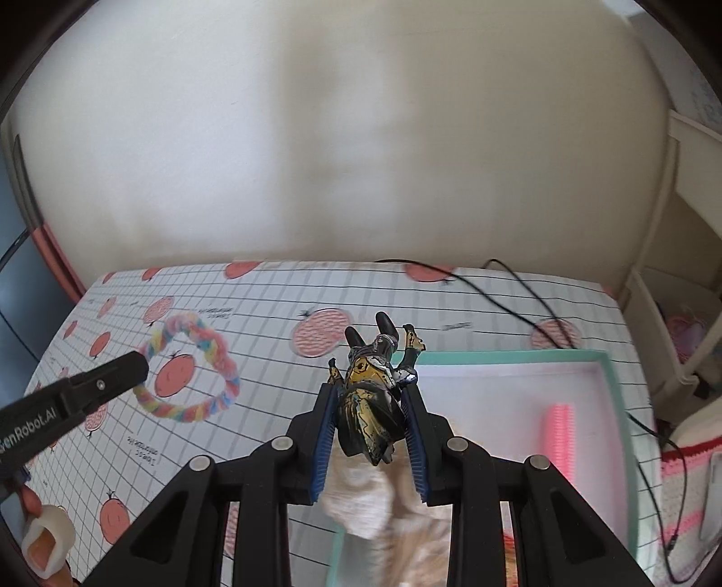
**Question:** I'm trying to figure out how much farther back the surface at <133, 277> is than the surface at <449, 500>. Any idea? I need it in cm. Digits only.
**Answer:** 43.0

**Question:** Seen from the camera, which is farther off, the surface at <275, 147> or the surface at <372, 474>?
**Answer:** surface at <275, 147>

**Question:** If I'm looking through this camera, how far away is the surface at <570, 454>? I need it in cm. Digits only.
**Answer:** 14.6

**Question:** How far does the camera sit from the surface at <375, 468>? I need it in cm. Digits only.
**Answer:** 14.7

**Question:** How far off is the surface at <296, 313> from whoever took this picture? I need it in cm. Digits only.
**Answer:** 32.6

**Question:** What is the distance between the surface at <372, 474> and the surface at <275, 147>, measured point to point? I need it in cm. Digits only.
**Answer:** 41.6

